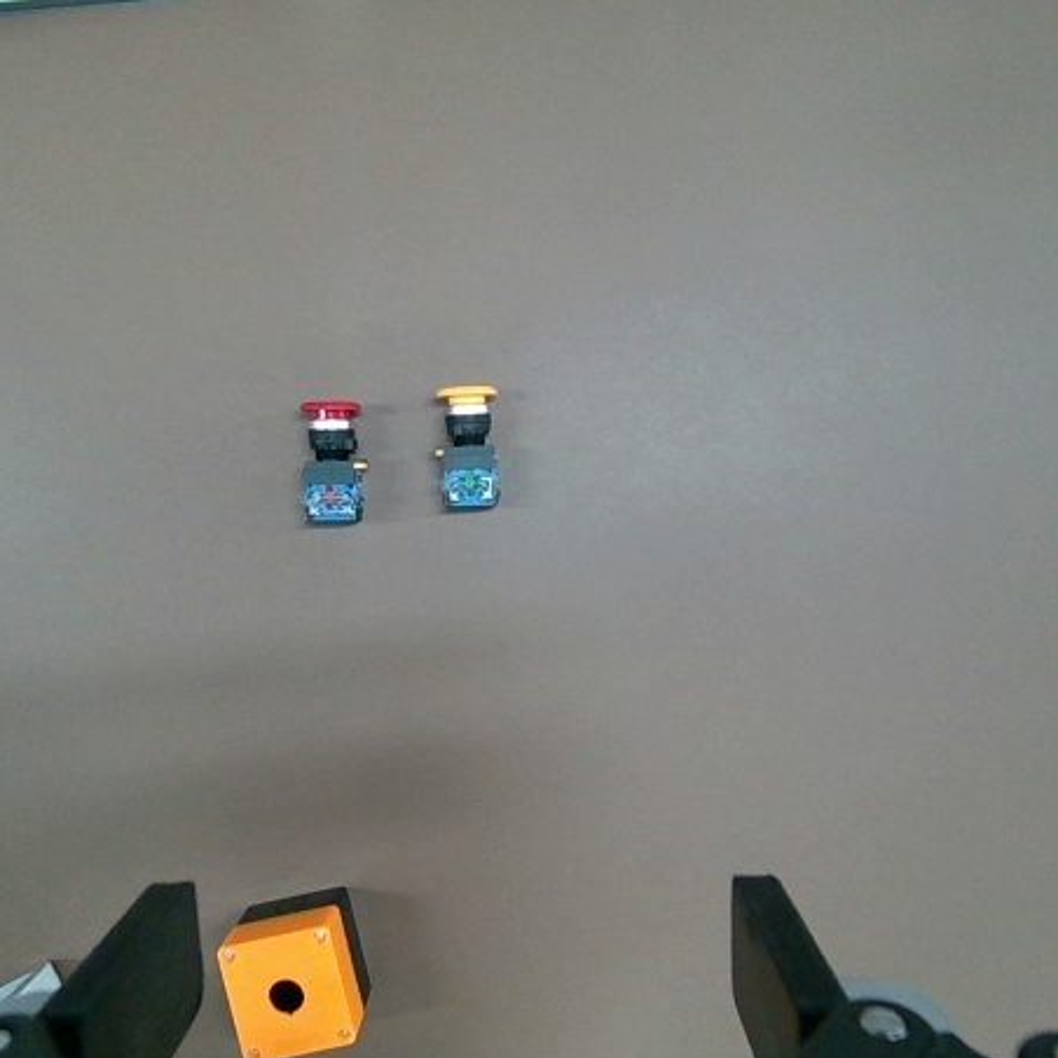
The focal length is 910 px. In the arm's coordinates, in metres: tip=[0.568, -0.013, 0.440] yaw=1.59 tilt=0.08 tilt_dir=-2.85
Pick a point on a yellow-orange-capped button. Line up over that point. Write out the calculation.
Yellow-orange-capped button: pixel (469, 448)
Spot straight below the gripper: (518, 630)
Offset right in the image ≈ -0.030 m
Offset up in the image ≈ 0.120 m
Image right, in the arm's axes = (cos(yaw), sin(yaw)) = (cos(1.59), sin(1.59)) = (-0.019, 1.000)
Image up, in the arm's axes = (-sin(yaw), cos(yaw)) = (-1.000, -0.019)
Move = offset right × image right + offset up × image up = -0.030 × (-0.019, 1.000) + 0.120 × (-1.000, -0.019) = (-0.119, -0.032) m
New position = tip + move = (0.568, -0.013) + (-0.119, -0.032) = (0.449, -0.045) m
Distance to move = √((-0.119)² + (-0.032)²) = 0.123 m
Lined up before moving (within 0.02 m)? 0.123 ≥ 0.02, so no
